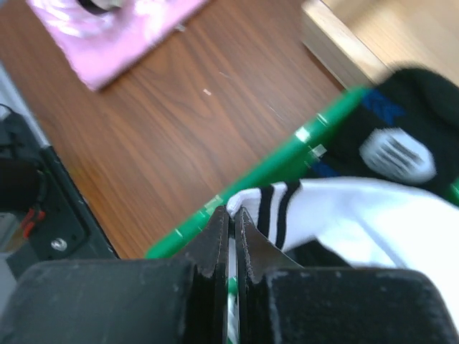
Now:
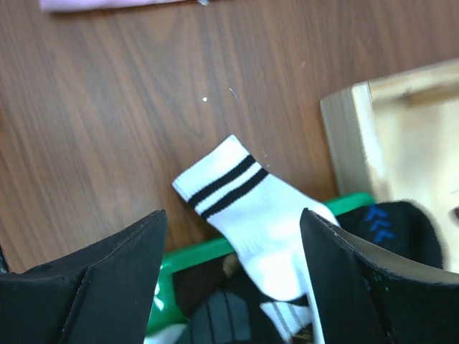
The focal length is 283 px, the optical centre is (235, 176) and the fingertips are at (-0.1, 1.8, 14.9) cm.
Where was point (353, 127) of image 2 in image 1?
[325, 39]
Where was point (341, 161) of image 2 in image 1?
[342, 77]
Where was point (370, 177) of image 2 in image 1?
[363, 71]
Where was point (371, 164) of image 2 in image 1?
[357, 59]
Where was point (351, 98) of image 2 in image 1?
[307, 16]
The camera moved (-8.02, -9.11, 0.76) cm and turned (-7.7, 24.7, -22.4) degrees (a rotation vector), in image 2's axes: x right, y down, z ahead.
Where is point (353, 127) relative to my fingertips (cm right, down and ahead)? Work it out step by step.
Match in image 1: (325, 39)
Lens distortion: small
Without the rotation = (325, 39) rotated by (7.7, -24.7, 22.4) degrees = (256, 25)
Disparity in y = 25 − 127 = -102 px
Pixels from centre = 25 − 176 = -151 px
Depth = (focal length × move down − pixels from centre × move ahead) / disparity = (283 × (-9.11) − (-151) × 0.76) / (-102) = (-2578.13 − (-114.76)) / (-102) = -2463.37 / (-102) = 24.2 cm
Right of the camera ≈ 10.2 cm
Down from the camera ≈ -4.2 cm
From the fingertips = (right, down, depth) − fingertips = (10.2, -4.2, 24.2) − (-0.1, 1.8, 14.9) = (10.3, -6.0, 9.3) cm
Between the fingers? no
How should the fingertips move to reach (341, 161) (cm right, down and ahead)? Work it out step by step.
Match in image 1: (342, 77)
Lens distortion: small
Without the rotation = (342, 77) rotated by (7.7, -24.7, 22.4) degrees = (255, 68)
Disparity in y = 68 − 161 = -93 px
Pixels from centre = 68 − 176 = -108 px
Depth = (focal length × move down − pixels from centre × move ahead) / disparity = (283 × (-9.11) − (-108) × 0.76) / (-93) = (-2578.13 − (-82.08)) / (-93) = -2496.05 / (-93) = 26.8 cm
Right of the camera = (x − centre x) × depth / focal length = (341 − 235) × 26.8 / 283 = 10.0 cm
Down from the camera = (y − centre y) × depth / focal length = (161 − 176) × 26.8 / 283 = -1.4 cm
From the fingertips = (right, down, depth) − fingertips = (10.0, -1.4, 26.8) − (-0.1, 1.8, 14.9) = (10.1, -3.2, 11.9) cm
Between the fingers? no
